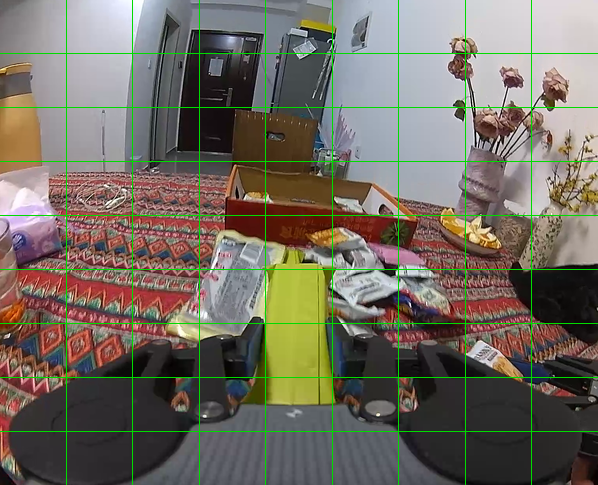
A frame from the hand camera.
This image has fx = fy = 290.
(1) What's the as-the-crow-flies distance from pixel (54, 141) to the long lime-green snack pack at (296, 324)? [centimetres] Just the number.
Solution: 338.5
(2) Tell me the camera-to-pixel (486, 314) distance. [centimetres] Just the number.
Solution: 37.9
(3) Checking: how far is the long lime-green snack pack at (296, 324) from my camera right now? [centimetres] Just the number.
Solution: 14.0
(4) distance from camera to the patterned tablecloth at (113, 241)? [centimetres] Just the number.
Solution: 38.7
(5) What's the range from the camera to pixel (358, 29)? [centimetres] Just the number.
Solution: 199.8
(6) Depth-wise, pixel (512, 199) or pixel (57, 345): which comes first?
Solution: pixel (57, 345)
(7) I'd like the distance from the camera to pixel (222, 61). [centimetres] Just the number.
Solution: 396.0
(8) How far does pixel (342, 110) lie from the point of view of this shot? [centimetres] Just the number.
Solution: 241.7
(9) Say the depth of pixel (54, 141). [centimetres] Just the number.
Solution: 210.8
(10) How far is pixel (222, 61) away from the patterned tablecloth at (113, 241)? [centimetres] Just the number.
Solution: 471.2
